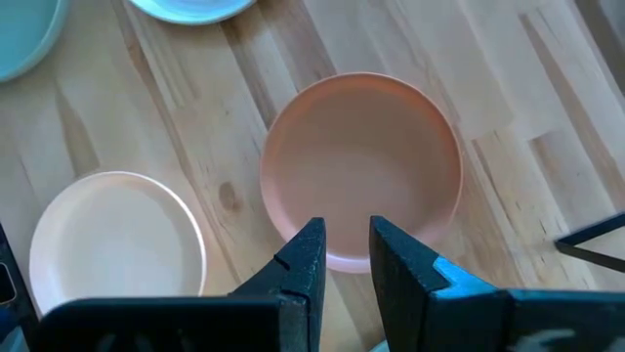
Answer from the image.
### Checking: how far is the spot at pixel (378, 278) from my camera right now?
about 9 centimeters

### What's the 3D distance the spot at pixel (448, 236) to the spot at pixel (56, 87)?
about 45 centimeters

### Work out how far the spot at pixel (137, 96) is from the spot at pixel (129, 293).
about 21 centimeters

